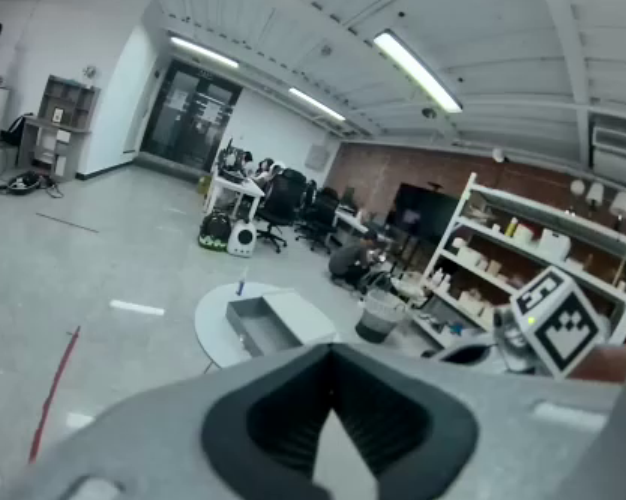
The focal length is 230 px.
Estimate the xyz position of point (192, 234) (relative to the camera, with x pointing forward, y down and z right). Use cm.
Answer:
(267.5, -17.3, -151.6)

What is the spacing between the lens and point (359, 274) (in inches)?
120.91

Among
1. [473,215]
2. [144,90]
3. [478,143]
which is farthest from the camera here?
[144,90]

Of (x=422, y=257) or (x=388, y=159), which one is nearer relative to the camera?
(x=422, y=257)

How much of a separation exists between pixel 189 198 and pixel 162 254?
86.75 inches

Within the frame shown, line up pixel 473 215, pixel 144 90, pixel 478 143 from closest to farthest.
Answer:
pixel 473 215 < pixel 478 143 < pixel 144 90

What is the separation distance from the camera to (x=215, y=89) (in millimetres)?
4467

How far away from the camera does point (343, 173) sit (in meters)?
5.63

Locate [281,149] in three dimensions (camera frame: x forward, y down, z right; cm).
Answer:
(558.8, -264.4, -84.7)

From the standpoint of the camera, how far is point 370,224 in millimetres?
3910

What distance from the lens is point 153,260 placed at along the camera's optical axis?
185.8 cm

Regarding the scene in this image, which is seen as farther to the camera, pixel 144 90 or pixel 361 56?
pixel 144 90

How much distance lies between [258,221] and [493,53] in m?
4.07

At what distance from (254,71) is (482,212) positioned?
4.96m

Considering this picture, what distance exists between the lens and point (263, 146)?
5.42m

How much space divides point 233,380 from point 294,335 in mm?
621

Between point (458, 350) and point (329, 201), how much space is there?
4.39m

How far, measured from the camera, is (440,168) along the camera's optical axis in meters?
3.29

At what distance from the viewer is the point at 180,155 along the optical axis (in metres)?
4.75

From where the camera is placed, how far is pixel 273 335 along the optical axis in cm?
70.6

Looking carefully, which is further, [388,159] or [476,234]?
[388,159]

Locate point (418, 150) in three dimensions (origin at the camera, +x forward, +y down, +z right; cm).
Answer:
(377.8, -185.7, 198.2)

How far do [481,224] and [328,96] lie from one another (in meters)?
3.83
